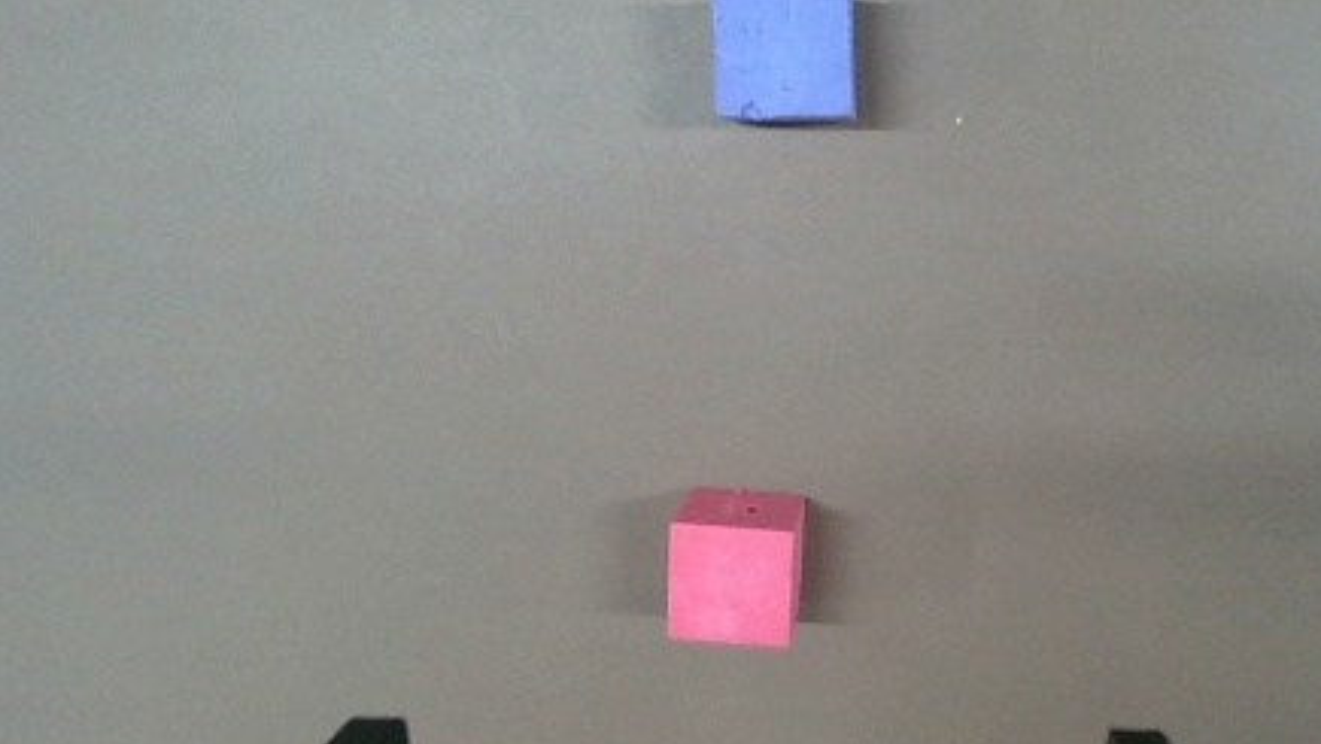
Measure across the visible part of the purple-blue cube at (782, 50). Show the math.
Actual size ≈ 6.1 cm
Opposite edges: (715, 50), (851, 50)
Size in pixels = 851 - 715 = 136 px
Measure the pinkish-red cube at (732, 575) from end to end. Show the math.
Actual size ≈ 7.9 cm
Opposite edges: (728, 643), (739, 489)
Size in pixels = sqrt((739 - 728)^2 + (643 - 489)^2) = 154 px
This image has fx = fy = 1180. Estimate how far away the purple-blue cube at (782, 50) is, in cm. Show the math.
Distance = focal length * actual size / size in pixels = 1180 * 6.1 / 136 = 52.9 cm
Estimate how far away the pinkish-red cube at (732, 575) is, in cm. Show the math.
Distance = focal length * actual size / size in pixels = 1180 * 7.9 / 154 = 60.5 cm
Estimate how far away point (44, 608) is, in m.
0.650
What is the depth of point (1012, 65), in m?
0.576
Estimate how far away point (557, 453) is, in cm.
62.1
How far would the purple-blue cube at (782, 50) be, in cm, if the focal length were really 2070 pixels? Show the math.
Distance = focal length * actual size / size in pixels = 2070 * 6.1 / 136 = 92.8 cm
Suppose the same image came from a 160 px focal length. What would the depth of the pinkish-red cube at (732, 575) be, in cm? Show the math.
Distance = focal length * actual size / size in pixels = 160 * 7.9 / 154 = 8.2 cm
